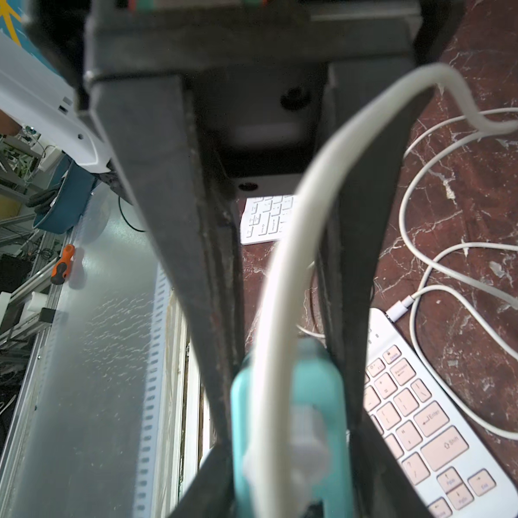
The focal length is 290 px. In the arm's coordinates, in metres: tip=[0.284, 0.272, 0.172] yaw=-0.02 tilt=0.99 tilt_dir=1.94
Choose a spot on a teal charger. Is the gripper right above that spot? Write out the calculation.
Teal charger: pixel (317, 378)
Where the gripper would land: (404, 408)
Error right in the image ~ 0.022 m, ignoring height (the point only appears left of the landing spot because of the viewpoint)
Error up in the image ~ 0.010 m
Image right, in the arm's axes = (cos(yaw), sin(yaw)) = (cos(-0.02), sin(-0.02)) = (1.000, -0.020)
Image up, in the arm's axes = (-sin(yaw), cos(yaw)) = (0.020, 1.000)
Move = error right * image right + error up * image up = 0.022 * (1.000, -0.020) + 0.010 * (0.020, 1.000) = (0.022, 0.010) m
Goal = tip + move = (0.284, 0.272) + (0.022, 0.010) = (0.306, 0.282) m
Length of the move = sqrt(0.022**2 + 0.010**2) = 0.024 m
Lined up (within 0.02 m)? 0.024 >= 0.02, so no
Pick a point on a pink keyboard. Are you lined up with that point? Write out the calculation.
Pink keyboard: pixel (461, 482)
Where the gripper would land: (404, 408)
Error right in the image ~ 0.031 m
Error up in the image ~ -0.040 m
Image right, in the arm's axes = (cos(yaw), sin(yaw)) = (cos(-0.02), sin(-0.02)) = (1.000, -0.020)
Image up, in the arm's axes = (-sin(yaw), cos(yaw)) = (0.020, 1.000)
Move = error right * image right + error up * image up = 0.031 * (1.000, -0.020) + (-0.040) * (0.020, 1.000) = (0.030, -0.041) m
Goal = tip + move = (0.284, 0.272) + (0.030, -0.041) = (0.314, 0.231) m
Length of the move = sqrt(0.030**2 + (-0.041)**2) = 0.051 m
Lined up (within 0.02 m)? 0.051 >= 0.02, so no
